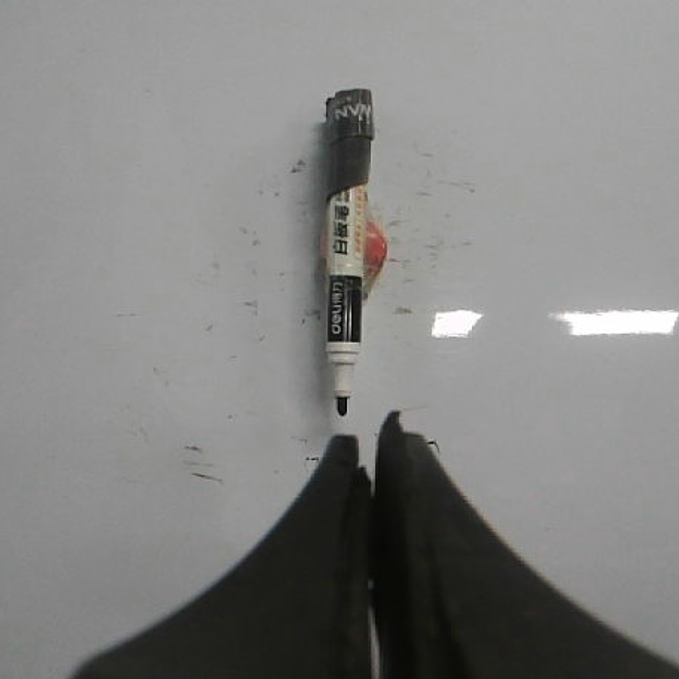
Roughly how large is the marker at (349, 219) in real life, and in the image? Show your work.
Real size: about 12.8 cm
Endpoints: (349, 90), (349, 393)
Apparent size = 393 - 90 = 303 px
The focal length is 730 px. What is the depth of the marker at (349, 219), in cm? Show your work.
Depth = focal length * real size / apparent size = 730 * 12.8 / 303 = 30.8 cm
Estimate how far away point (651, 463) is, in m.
0.330
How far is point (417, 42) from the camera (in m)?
0.339
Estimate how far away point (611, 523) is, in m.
0.329
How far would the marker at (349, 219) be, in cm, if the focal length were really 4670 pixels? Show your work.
Depth = focal length * real size / apparent size = 4670 * 12.8 / 303 = 197.3 cm
